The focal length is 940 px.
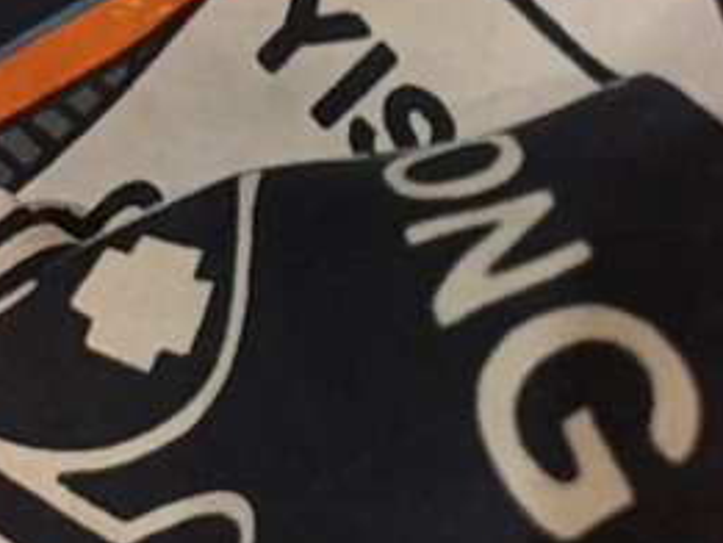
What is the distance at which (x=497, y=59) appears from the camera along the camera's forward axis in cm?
10.4

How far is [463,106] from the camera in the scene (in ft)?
0.34

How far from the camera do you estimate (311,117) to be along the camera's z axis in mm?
107

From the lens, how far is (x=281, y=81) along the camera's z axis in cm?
10.9
